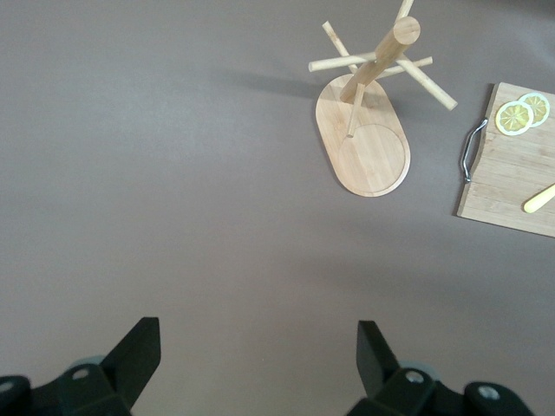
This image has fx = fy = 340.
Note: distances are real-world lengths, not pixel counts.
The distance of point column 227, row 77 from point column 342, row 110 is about 209mm.
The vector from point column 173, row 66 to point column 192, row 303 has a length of 434mm.
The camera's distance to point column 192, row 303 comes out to 640mm.
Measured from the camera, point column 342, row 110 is 587mm away.
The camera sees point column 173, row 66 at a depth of 585mm.
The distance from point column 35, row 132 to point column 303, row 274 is 551mm.
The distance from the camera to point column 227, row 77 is 588mm.
